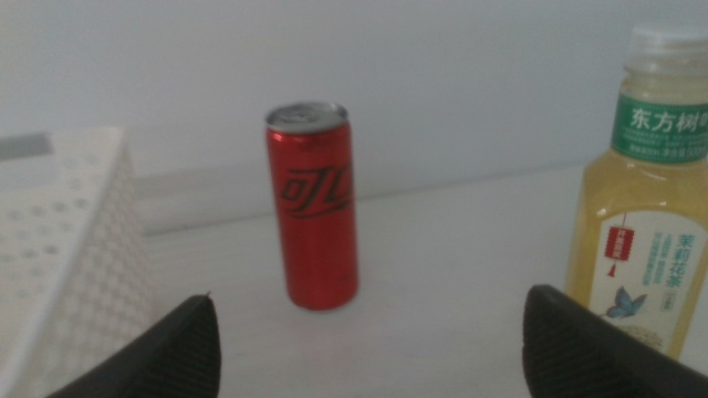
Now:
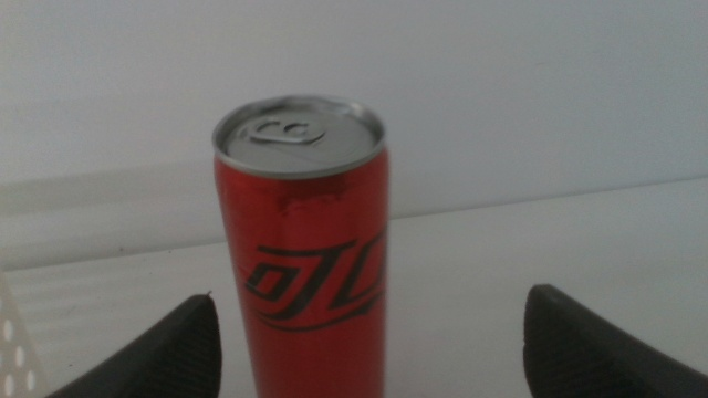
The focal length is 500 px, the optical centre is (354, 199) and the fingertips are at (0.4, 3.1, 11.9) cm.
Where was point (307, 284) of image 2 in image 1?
[311, 189]
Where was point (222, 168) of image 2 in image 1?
[269, 132]
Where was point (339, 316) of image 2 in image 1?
[328, 208]
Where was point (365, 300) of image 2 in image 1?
[341, 201]
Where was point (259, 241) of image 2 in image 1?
[288, 167]
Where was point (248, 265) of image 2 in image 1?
[282, 185]
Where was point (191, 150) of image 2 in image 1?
[246, 155]
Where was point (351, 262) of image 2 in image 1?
[332, 179]
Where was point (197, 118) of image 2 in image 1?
[249, 134]
